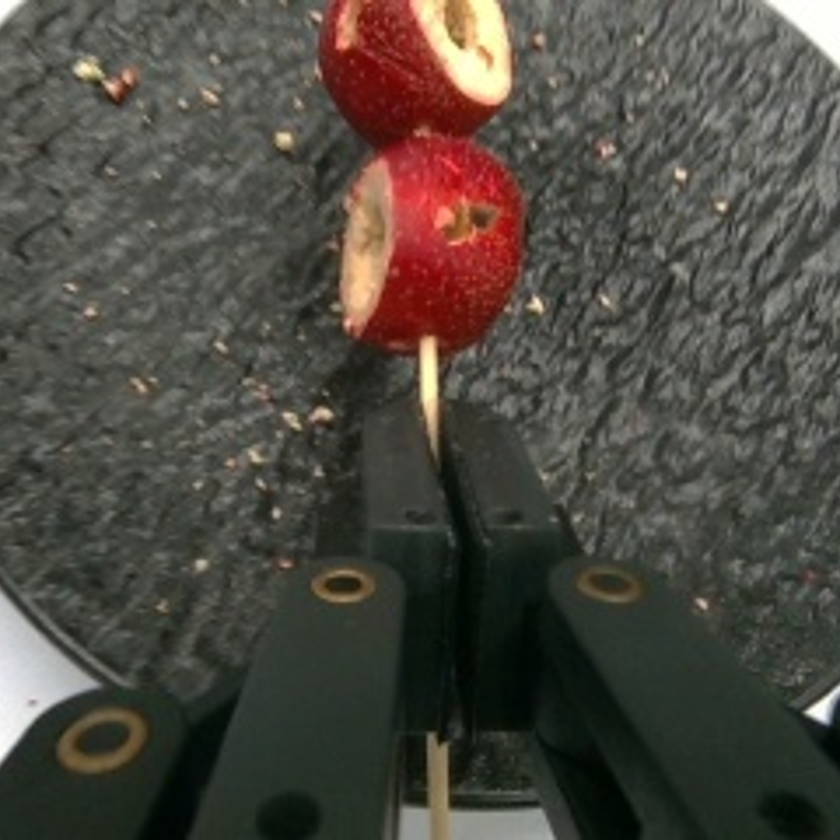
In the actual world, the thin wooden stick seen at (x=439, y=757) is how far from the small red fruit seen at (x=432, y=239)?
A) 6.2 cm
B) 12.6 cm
A)
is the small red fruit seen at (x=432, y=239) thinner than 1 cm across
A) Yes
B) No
B)
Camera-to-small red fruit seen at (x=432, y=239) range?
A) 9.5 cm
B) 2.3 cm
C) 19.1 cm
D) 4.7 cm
A)
